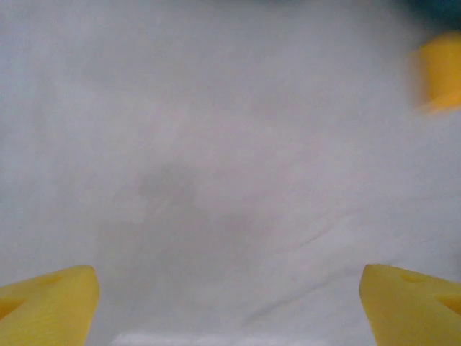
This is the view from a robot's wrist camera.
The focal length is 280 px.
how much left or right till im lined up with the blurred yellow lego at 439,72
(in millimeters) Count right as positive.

130

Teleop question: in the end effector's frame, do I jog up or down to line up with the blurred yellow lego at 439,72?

up

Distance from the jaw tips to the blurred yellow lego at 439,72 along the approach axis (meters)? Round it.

0.11

